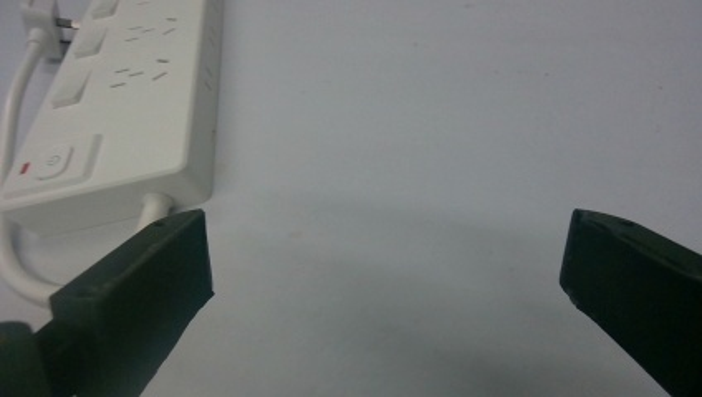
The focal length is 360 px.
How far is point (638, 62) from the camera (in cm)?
19.2
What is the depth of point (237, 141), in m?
0.194
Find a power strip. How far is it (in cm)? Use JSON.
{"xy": [118, 144], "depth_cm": 16.7}
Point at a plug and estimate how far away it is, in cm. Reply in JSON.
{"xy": [37, 23], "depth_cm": 23.9}
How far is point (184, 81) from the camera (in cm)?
18.8
